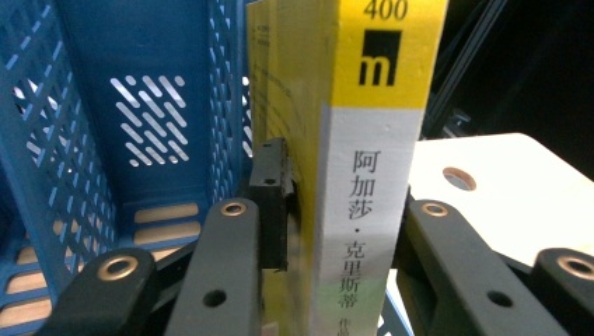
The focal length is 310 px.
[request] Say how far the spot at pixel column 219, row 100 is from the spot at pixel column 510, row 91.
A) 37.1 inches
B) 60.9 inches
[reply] B
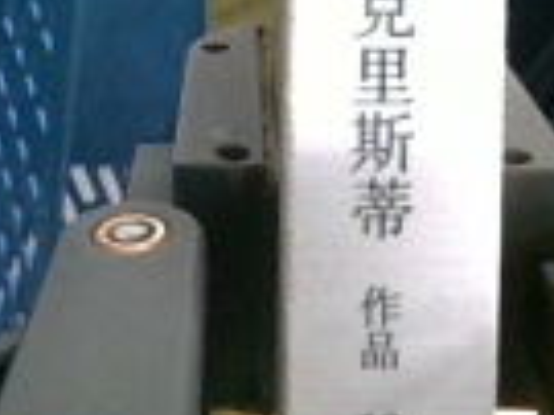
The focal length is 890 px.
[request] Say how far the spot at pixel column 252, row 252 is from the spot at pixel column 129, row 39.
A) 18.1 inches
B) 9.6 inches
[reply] B
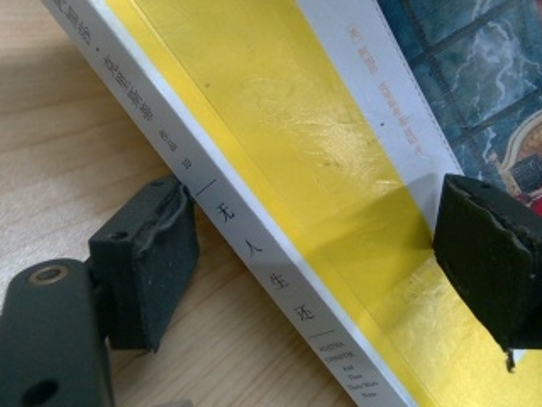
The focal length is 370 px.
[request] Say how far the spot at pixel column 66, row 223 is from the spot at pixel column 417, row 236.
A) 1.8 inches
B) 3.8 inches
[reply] B
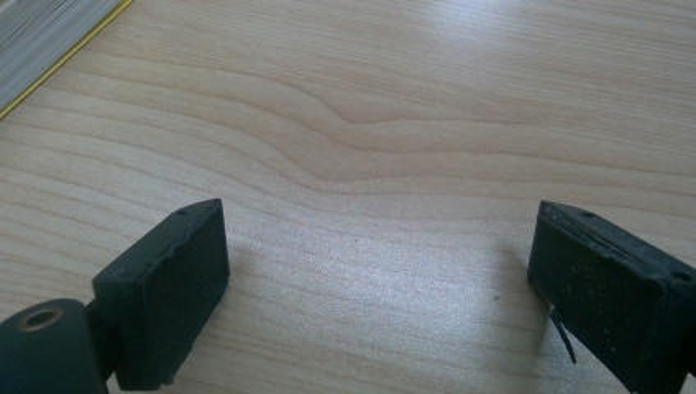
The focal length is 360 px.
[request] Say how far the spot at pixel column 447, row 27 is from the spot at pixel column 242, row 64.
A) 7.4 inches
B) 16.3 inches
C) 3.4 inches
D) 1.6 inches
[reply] C
